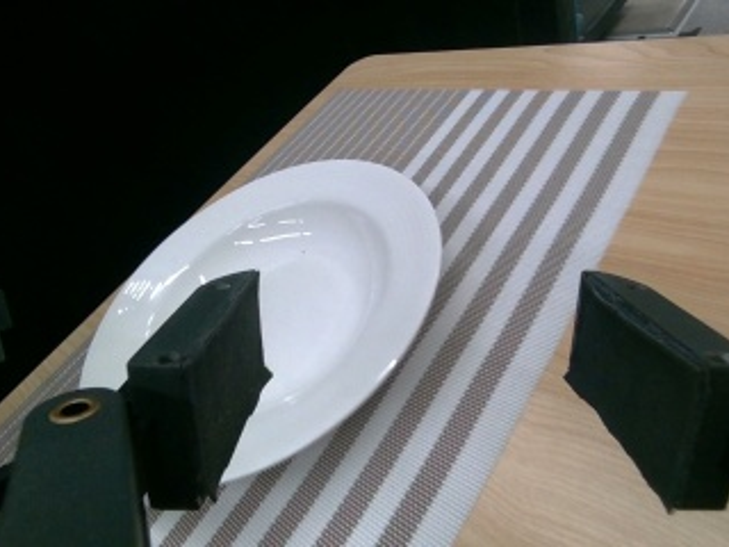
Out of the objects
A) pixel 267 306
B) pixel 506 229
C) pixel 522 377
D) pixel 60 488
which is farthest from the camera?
pixel 267 306

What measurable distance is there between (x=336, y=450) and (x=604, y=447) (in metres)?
0.11

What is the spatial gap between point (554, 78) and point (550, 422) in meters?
0.26

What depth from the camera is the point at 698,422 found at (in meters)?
0.07

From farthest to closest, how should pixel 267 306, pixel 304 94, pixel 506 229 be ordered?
1. pixel 304 94
2. pixel 267 306
3. pixel 506 229

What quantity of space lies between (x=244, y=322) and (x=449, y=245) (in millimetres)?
207

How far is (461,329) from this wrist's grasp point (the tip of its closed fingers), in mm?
134

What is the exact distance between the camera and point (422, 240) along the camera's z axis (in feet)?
0.79

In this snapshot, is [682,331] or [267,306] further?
[267,306]

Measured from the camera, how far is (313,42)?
3.385 ft

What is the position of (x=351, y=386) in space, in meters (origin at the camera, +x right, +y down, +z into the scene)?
(-0.005, 0.046, 0.202)

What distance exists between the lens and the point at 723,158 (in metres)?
0.25

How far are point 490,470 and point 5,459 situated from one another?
11.71 inches

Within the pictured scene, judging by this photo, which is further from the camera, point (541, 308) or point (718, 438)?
point (541, 308)

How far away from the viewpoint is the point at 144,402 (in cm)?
6.8

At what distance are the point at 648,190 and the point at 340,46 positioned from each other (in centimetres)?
96.0

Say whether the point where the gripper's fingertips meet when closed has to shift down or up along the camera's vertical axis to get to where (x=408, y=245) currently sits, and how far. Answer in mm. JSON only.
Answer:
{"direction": "up", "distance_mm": 21}

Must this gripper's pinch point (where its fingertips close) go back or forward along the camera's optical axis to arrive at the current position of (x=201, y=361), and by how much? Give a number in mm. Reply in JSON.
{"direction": "back", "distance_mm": 41}

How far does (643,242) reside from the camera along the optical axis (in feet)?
0.76

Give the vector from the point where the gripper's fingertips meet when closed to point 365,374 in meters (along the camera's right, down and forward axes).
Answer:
(-0.011, 0.035, 0.090)

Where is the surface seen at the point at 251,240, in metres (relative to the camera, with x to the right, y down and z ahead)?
(-0.074, -0.022, 0.326)

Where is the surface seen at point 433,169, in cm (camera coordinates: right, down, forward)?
(4.7, -7.0, 33.5)

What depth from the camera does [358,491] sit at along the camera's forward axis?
0.676 ft

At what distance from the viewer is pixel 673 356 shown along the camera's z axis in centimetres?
6.9

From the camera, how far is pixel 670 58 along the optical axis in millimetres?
316

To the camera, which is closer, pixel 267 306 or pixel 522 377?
pixel 522 377

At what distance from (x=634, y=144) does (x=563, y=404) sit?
16.7 cm
